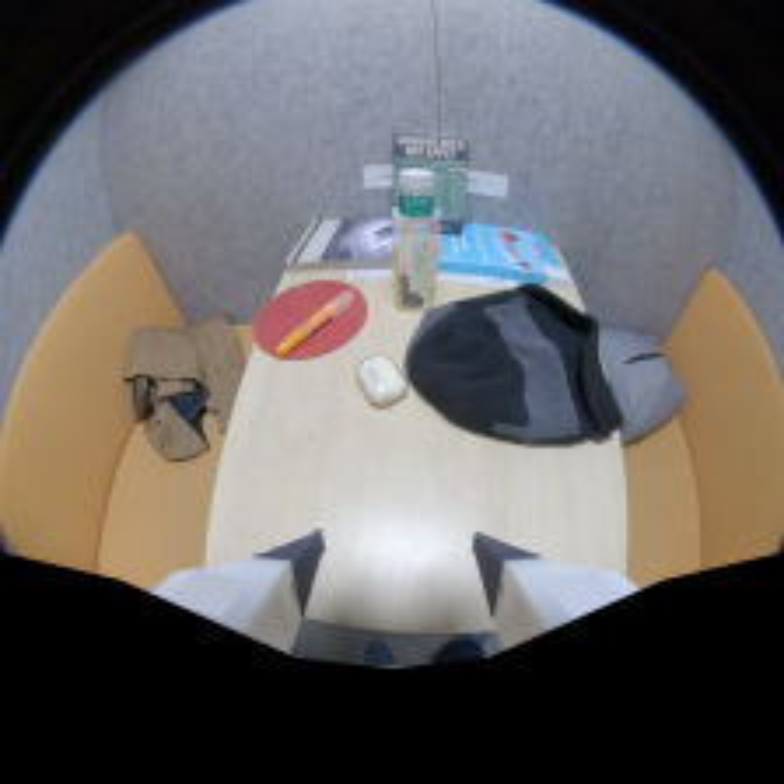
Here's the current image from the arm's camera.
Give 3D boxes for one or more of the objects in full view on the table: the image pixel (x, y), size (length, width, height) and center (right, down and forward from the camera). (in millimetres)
white earbud case: [379, 379], [57, 43, 24], [-13, -9, 343] mm
black and gray cap: [523, 365], [244, 237, 52], [144, -51, 350] mm

